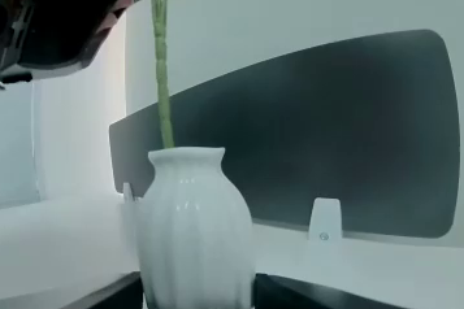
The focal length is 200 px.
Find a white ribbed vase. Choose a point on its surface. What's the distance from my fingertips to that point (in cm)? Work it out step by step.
Where the fingertips would meet: at (194, 272), depth ≈ 10.7 cm
White ribbed vase: at (195, 242), depth ≈ 7.5 cm
Forward = object depth - fingertip depth = 7.5 - 10.7 = -3.2 cm
Right of the fingertips ≈ 0.3 cm
Down from the fingertips ≈ -2.9 cm
Total distance = sqrt(forward^2 + right^2 + down^2) = sqrt((-3.2)^2 + 0.3^2 + (-2.9)^2) = 4.3 cm
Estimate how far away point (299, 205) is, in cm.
25.3
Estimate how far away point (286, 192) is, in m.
0.263
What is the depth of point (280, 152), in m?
0.260
